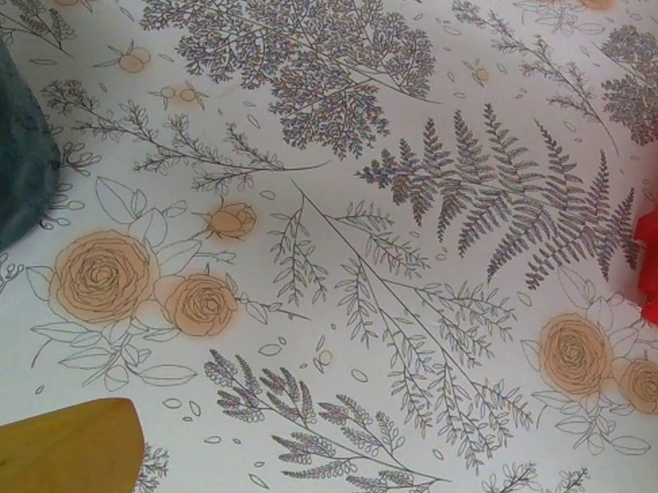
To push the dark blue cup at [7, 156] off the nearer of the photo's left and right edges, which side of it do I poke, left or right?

right

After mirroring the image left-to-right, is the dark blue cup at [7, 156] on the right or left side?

right

